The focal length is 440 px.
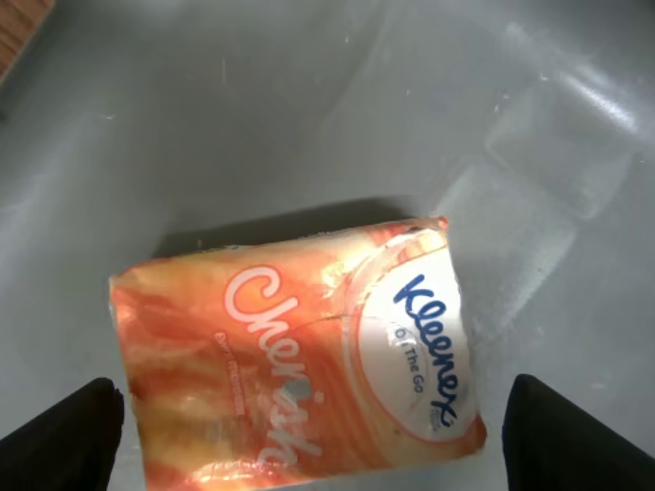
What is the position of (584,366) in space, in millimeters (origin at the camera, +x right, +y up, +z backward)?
(69, -32, -122)

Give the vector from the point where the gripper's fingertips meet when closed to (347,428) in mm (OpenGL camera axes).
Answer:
(11, -3, 5)

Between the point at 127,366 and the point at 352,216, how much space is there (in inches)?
2.62

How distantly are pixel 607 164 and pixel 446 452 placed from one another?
0.084 m

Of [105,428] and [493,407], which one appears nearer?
[105,428]

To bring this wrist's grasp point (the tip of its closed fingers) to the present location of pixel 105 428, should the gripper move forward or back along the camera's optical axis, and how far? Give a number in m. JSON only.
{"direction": "back", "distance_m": 0.018}

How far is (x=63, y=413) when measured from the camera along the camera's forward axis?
70mm

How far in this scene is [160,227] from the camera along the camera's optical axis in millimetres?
120

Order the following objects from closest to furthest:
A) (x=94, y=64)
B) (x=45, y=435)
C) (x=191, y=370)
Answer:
(x=45, y=435) → (x=191, y=370) → (x=94, y=64)

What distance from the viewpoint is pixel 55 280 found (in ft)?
0.392

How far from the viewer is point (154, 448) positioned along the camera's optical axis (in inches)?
3.34

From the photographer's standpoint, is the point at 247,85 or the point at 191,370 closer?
the point at 191,370

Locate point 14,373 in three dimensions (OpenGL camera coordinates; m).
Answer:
(-0.090, -0.037, -0.121)

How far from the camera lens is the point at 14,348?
121 mm

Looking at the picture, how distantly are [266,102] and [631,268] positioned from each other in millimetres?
106

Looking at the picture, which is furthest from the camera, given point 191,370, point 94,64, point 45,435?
point 94,64

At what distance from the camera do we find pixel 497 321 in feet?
0.399

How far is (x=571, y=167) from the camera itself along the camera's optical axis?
0.119 m

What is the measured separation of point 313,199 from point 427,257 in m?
0.040

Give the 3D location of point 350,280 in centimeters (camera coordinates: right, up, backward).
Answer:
(0.4, -0.7, -9.0)

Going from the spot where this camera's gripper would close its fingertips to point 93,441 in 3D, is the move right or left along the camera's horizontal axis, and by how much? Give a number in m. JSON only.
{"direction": "left", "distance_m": 0.033}

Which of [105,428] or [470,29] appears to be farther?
[470,29]

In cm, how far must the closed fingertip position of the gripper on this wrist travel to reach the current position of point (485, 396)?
5.8

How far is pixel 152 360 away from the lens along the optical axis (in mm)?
87

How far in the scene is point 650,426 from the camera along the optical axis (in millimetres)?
123

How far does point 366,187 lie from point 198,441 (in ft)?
0.242

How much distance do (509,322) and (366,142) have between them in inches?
2.43
